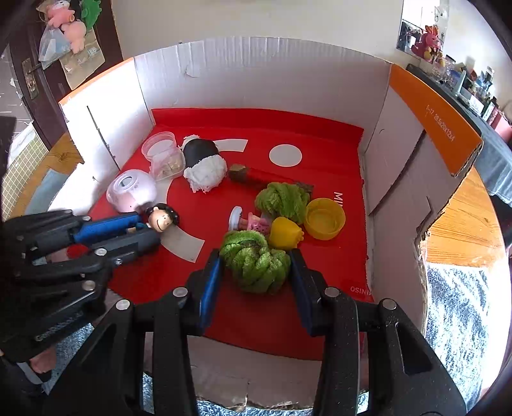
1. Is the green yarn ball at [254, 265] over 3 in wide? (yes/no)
No
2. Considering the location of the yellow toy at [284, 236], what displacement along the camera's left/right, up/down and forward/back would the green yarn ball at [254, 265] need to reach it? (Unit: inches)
Right by 0.7 in, then up by 0.5 in, then forward by 0.7 in
